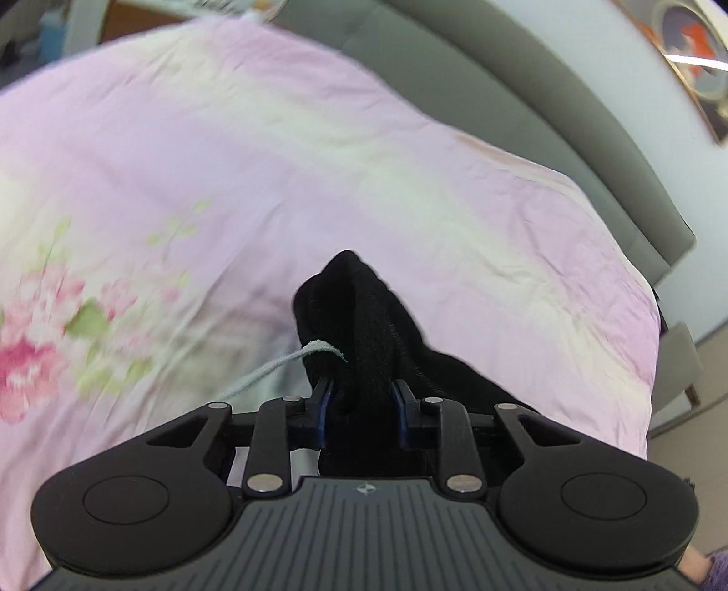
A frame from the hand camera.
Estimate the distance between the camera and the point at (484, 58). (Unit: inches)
35.9 inches
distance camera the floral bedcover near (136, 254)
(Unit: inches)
10.5 inches
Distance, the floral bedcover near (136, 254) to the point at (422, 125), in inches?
30.0 inches
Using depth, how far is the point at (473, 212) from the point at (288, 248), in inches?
18.8 inches
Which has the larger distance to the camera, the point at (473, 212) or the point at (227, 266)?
the point at (473, 212)
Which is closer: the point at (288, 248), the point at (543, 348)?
the point at (288, 248)
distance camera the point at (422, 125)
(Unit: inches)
31.0 inches
